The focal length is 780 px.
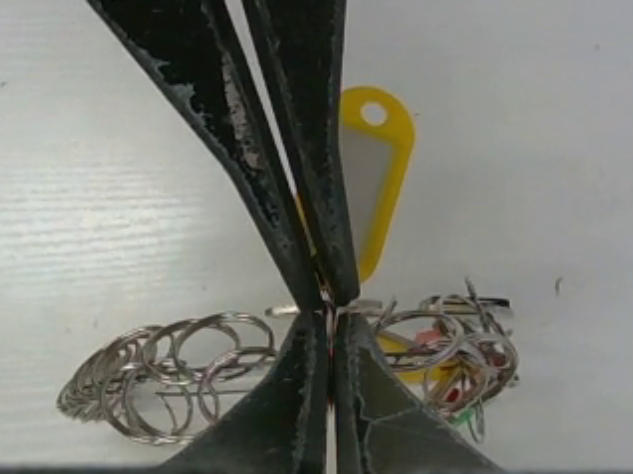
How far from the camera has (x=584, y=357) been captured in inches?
11.01

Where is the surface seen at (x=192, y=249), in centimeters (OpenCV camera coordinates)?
(-4.5, 0.5, 28.5)

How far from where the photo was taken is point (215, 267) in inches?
11.19

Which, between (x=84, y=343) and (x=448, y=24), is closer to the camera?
(x=84, y=343)

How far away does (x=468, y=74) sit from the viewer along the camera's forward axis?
0.304 meters

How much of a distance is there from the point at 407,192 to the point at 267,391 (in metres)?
0.198

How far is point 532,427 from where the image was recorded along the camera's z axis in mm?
274

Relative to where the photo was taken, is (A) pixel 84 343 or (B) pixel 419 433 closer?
(B) pixel 419 433

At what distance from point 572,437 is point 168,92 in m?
0.214

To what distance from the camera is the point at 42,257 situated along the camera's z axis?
28.4 cm

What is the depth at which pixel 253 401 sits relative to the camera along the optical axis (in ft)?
0.323

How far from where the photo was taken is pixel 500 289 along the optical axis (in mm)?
285

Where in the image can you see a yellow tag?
(377, 168)

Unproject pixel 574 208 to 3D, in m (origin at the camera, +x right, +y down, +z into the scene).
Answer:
(0.098, -0.011, 0.293)

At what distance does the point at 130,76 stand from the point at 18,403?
4.99 inches

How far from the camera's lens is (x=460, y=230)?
29.0 centimetres

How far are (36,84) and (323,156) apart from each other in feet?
0.677

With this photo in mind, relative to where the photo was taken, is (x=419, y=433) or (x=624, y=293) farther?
(x=624, y=293)
